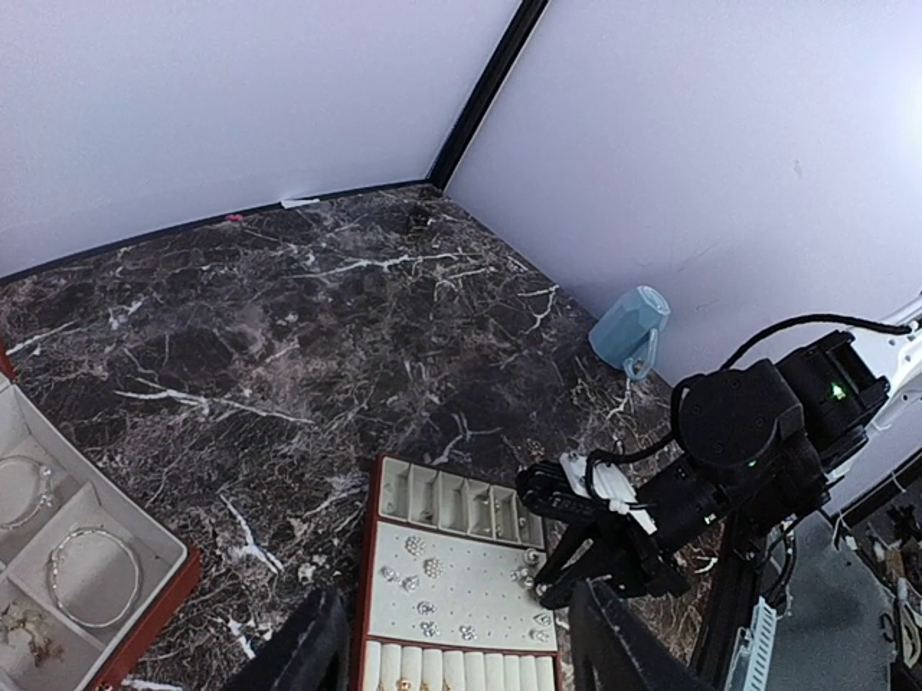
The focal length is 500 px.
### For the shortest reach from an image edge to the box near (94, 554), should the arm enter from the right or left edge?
left

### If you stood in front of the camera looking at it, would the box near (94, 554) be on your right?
yes

